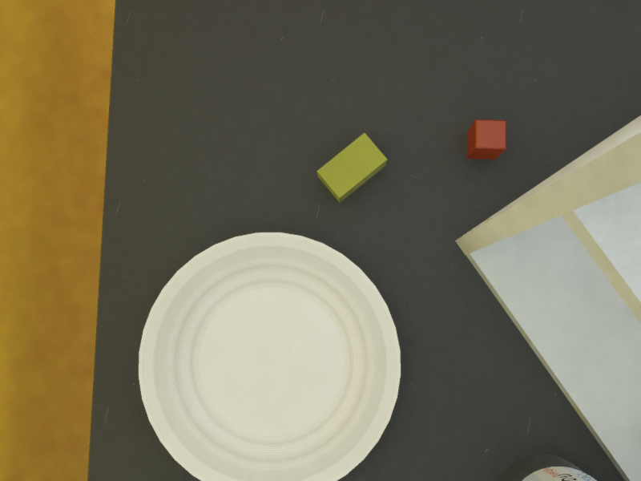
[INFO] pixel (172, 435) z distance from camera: 505mm
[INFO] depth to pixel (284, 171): 546mm
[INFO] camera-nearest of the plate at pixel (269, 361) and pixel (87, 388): the plate at pixel (269, 361)
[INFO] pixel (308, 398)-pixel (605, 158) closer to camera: pixel (605, 158)
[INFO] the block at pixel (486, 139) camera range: 503mm
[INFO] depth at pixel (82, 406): 796mm
